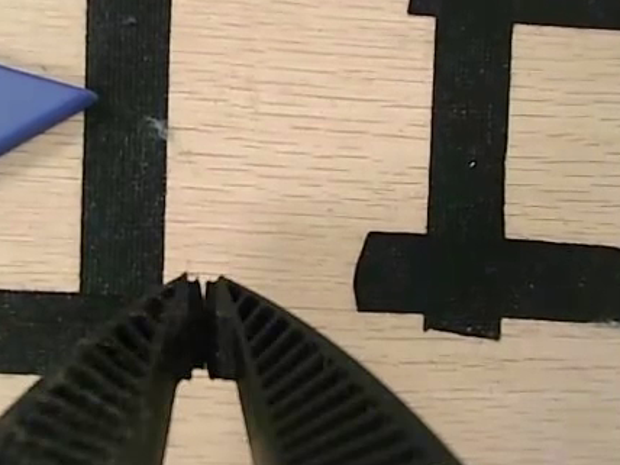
Does point [331, 119] appear closer to the camera than point [365, 396] in this picture? Reply YES or NO. NO
i need the depth for point [339, 13]
Roughly is fine. about 15 cm
How far is point [87, 231] from me, looking through this camera? Roughly is fine. about 14 cm
What's the range from the camera to point [606, 407]? Roughly is fine. about 16 cm
So is point [509, 36] further from the camera than 30 cm, would you say? Reply YES or NO. NO
Along the viewing direction, how far away is point [572, 86]? Roughly is fine. about 16 cm
